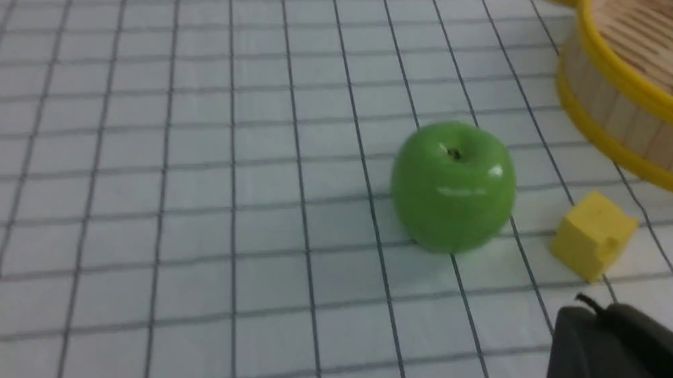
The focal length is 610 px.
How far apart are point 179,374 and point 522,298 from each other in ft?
0.69

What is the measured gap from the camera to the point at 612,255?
1.223 ft

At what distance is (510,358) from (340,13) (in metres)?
0.36

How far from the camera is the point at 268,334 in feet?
1.16

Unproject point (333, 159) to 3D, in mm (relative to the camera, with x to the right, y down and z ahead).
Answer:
(-2, -22, 448)

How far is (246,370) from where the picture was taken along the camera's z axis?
341 millimetres

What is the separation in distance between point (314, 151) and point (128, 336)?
182mm

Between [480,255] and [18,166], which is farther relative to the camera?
[18,166]

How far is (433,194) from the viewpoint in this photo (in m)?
0.36

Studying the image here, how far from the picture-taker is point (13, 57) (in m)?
0.51

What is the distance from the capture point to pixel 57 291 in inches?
14.51

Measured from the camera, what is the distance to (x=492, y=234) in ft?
1.24

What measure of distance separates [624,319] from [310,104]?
396 millimetres

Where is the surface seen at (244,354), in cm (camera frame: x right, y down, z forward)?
(-5.2, 9.4, 34.7)

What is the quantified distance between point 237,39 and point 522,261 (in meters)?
0.31

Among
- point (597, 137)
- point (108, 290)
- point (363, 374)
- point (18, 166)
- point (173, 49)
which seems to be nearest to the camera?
point (363, 374)

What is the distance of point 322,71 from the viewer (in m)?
0.51

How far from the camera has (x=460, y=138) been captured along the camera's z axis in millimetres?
372

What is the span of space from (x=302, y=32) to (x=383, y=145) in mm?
153

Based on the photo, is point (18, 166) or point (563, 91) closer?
point (18, 166)

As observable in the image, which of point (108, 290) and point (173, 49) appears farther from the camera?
point (173, 49)

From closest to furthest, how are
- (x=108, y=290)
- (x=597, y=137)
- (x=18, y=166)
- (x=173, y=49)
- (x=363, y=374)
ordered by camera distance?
(x=363, y=374) → (x=108, y=290) → (x=18, y=166) → (x=597, y=137) → (x=173, y=49)

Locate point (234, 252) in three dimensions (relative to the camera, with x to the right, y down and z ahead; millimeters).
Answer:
(-65, 41, 391)
